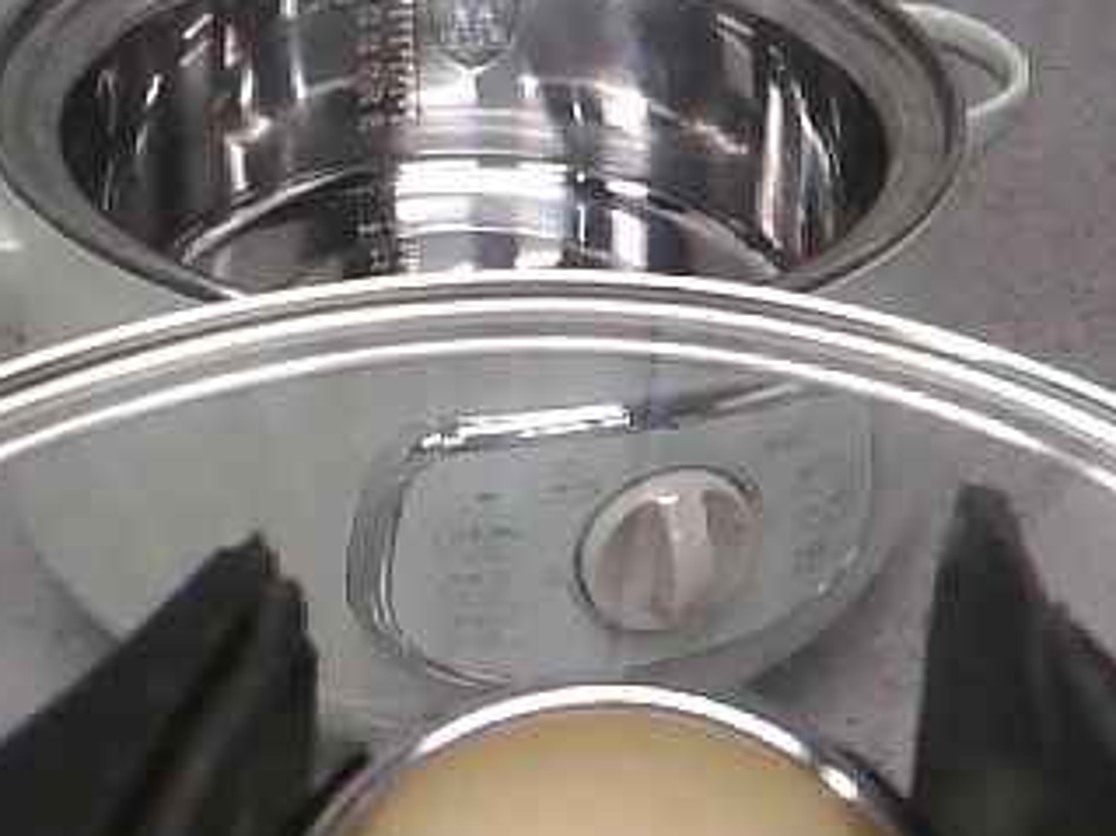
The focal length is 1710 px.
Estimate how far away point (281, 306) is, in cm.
19.3
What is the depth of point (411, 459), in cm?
32.5
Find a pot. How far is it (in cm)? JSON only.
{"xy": [351, 82], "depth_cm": 51.2}
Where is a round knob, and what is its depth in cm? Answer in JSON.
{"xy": [669, 543], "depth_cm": 34.7}
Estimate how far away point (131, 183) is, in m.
0.446
